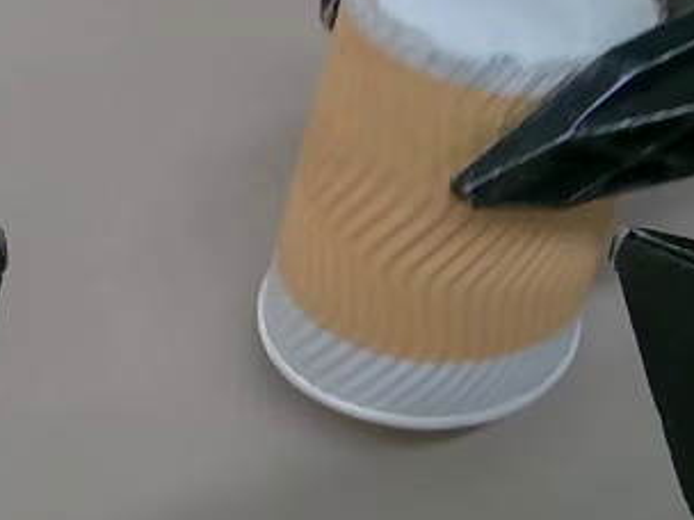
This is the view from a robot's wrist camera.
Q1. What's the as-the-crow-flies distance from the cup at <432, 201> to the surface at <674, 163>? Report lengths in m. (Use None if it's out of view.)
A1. approx. 0.038 m

